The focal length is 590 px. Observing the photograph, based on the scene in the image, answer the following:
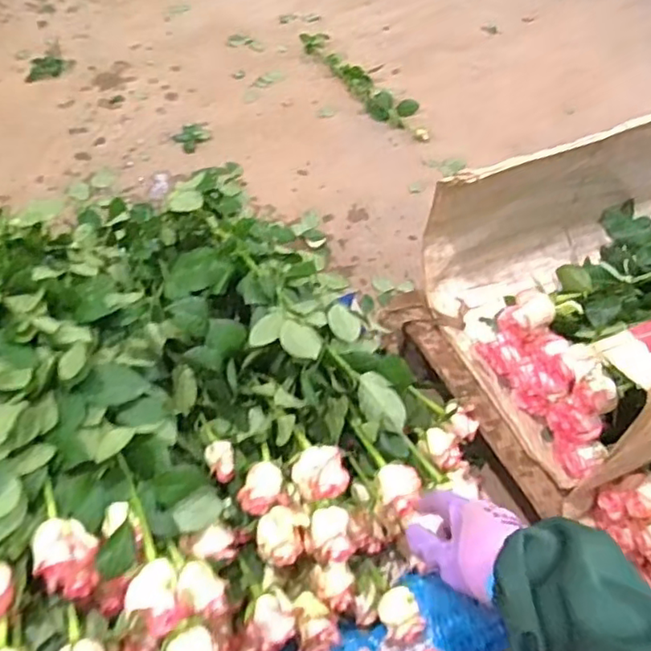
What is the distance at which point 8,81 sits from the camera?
57.26 inches

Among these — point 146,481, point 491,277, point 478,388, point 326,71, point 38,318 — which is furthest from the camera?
point 326,71

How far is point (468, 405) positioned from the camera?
31.77 inches

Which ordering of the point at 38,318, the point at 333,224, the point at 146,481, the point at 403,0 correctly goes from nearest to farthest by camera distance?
the point at 146,481 → the point at 38,318 → the point at 333,224 → the point at 403,0

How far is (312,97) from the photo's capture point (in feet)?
4.949

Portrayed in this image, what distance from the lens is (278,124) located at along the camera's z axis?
1445mm

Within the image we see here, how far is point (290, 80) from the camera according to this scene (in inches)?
60.83

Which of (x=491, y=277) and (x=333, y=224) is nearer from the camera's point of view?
(x=491, y=277)

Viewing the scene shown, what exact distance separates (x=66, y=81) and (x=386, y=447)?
1.298m

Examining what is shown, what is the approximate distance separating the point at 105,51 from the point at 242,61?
0.367 meters

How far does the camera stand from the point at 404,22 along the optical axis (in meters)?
1.803

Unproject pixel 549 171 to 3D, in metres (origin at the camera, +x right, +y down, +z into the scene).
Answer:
(0.321, -0.221, 0.849)

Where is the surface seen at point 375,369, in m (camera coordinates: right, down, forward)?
(0.067, 0.058, 0.783)

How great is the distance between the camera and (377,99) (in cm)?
148.6

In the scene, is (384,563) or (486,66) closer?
(384,563)

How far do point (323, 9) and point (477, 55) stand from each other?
0.521 meters

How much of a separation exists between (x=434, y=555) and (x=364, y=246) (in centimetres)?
76.8

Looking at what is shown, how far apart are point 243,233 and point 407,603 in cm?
57.5

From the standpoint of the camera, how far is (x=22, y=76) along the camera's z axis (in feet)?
4.836

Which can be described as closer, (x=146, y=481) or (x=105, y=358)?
(x=146, y=481)

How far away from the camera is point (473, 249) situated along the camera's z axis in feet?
2.952

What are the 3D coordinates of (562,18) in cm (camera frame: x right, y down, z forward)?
(73.9, -96.0, 184.6)

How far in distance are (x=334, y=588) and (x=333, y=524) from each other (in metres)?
0.076
